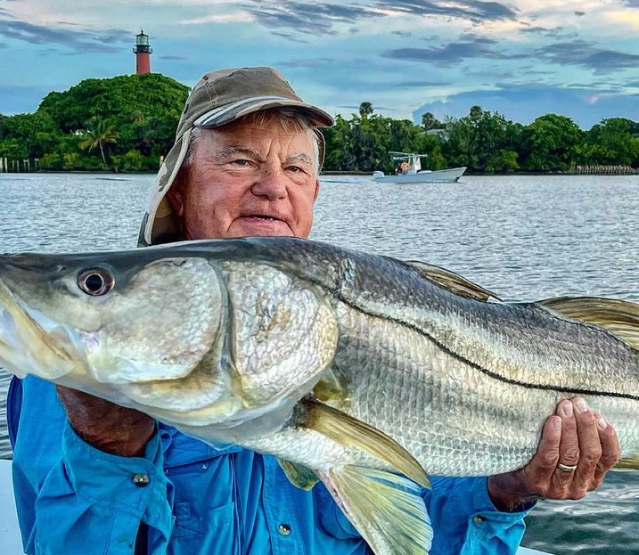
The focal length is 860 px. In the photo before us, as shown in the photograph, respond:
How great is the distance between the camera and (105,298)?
6.84 feet

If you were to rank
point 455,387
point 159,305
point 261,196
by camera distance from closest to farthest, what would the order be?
point 159,305
point 455,387
point 261,196

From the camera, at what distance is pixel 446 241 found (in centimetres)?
3509

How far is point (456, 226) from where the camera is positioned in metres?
43.3

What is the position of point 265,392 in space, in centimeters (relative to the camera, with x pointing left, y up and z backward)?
(13, -29, -217)

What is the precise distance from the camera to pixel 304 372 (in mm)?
2212

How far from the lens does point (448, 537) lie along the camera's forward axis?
10.4 feet

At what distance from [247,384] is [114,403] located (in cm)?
34

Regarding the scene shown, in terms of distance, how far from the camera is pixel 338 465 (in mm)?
2283

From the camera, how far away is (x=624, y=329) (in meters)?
2.99

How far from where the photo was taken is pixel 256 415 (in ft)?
7.16

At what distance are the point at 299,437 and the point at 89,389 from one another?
532mm

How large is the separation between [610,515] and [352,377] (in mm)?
7049

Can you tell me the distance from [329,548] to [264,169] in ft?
5.08

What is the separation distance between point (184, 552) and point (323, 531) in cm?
44

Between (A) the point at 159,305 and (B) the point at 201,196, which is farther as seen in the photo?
(B) the point at 201,196

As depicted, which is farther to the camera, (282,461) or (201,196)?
(201,196)

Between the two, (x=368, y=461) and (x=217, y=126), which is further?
(x=217, y=126)

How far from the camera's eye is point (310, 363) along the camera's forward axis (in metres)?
2.23

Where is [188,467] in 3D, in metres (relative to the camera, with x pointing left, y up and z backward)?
(0.41, -0.59, -2.74)

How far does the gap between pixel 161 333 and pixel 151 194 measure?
1688 mm

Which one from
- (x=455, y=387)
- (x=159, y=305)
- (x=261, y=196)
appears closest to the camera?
(x=159, y=305)

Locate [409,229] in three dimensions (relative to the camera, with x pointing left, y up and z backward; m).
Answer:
(-4.37, 2.33, -41.60)
